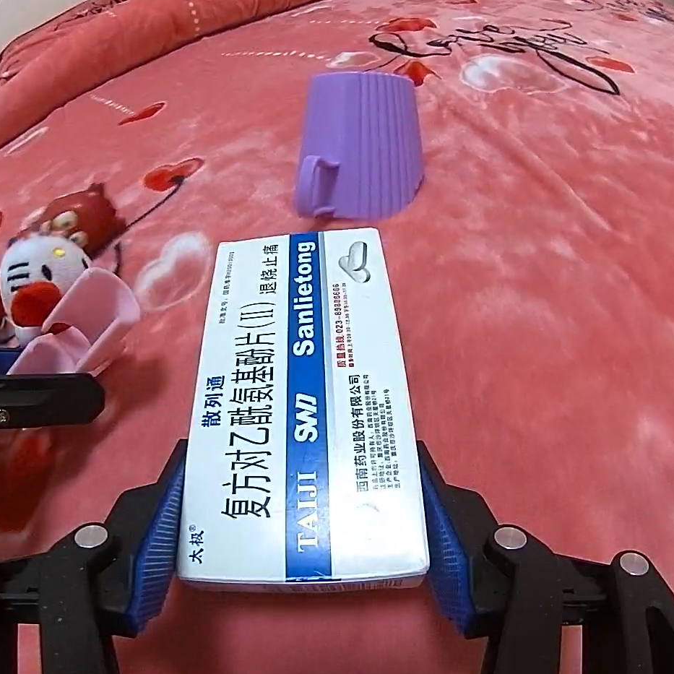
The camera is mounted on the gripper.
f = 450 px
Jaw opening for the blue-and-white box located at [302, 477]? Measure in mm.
55
